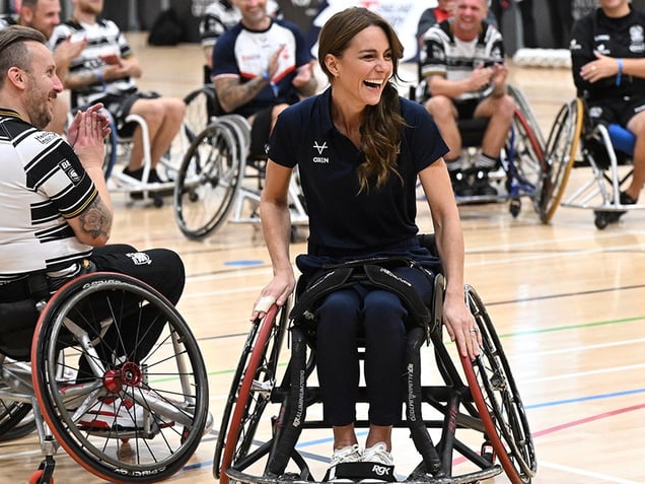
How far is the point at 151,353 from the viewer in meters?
7.86

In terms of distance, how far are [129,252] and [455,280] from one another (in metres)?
1.37

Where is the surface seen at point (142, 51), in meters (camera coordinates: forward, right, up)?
(43.69, -2.75, 2.91)

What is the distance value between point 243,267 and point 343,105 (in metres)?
6.90

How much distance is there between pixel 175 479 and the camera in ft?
24.1

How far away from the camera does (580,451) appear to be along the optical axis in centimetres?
756

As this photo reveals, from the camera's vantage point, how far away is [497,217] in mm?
16582

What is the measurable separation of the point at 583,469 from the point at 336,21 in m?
1.32

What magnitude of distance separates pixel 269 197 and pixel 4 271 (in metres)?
0.69

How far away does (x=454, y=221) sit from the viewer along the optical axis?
6.88 m

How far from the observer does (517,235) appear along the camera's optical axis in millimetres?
15145

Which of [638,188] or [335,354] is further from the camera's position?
[638,188]

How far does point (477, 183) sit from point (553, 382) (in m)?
7.32

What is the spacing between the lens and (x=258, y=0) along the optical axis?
50.8 ft

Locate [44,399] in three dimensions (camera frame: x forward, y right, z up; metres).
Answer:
(6.72, -0.65, -0.37)

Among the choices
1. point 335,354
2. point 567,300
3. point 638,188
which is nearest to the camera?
point 335,354

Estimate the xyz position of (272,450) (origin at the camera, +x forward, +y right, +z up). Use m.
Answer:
(6.49, -0.11, -0.47)

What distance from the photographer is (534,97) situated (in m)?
28.3

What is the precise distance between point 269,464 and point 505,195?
10083mm

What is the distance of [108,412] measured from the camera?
7.50 meters

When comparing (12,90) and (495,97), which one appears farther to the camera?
(495,97)

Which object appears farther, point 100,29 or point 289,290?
point 100,29

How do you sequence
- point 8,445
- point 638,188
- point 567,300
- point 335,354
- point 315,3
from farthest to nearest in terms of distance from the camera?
point 315,3 > point 638,188 > point 567,300 > point 8,445 > point 335,354
